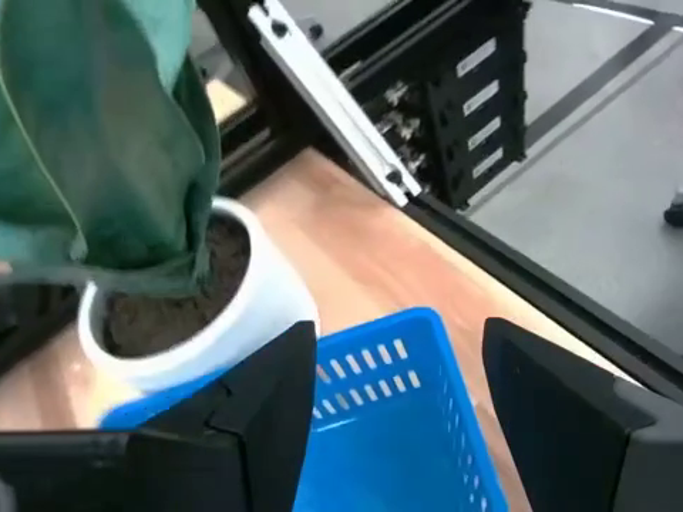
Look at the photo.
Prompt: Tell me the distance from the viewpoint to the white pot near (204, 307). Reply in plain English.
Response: 0.217 metres from the camera.

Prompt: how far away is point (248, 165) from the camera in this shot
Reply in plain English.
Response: That's 0.356 metres.

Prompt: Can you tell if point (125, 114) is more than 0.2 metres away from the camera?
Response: no

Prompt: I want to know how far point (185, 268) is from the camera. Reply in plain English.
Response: Estimated at 0.200 metres.

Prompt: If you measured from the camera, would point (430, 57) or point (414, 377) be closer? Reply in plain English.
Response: Point (414, 377) is nearer the lens.

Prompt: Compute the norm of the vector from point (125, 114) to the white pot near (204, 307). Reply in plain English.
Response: Approximately 0.096 metres.

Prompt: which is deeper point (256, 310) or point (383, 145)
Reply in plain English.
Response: Point (383, 145) lies farther out.

